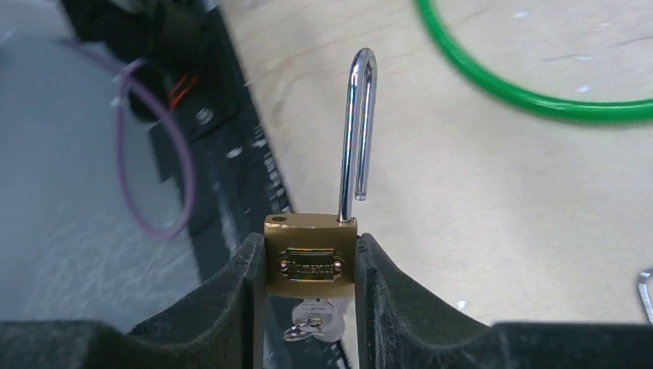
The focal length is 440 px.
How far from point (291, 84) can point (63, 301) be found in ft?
1.20

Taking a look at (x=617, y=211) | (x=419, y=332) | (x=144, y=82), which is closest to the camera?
(x=419, y=332)

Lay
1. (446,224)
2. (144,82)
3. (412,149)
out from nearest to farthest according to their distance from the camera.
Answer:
(446,224) → (412,149) → (144,82)

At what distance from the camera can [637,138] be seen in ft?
0.91

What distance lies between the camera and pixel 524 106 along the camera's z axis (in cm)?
30.4

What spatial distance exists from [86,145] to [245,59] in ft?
0.79

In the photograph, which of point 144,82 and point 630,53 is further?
point 144,82

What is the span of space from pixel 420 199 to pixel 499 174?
58 mm

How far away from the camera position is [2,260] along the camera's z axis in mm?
573

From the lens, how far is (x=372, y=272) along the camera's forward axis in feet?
0.34

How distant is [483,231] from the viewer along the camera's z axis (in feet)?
1.01

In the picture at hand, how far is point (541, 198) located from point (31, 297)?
1.879 ft

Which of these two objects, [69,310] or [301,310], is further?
[69,310]

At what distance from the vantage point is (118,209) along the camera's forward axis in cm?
48.0

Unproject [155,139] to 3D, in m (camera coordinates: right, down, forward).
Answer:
(-0.183, -0.048, 0.471)

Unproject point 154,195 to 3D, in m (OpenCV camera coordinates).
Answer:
(-0.180, 0.011, 0.458)

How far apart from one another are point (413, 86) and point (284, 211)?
0.491ft

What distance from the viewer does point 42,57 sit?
60.9cm

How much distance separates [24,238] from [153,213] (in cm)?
23.6

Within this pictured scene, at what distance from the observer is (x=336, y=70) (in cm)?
38.8

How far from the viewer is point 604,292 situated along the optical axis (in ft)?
0.89

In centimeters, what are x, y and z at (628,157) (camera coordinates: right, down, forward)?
(18.7, -1.7, 27.7)

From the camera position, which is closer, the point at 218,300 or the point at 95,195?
the point at 218,300
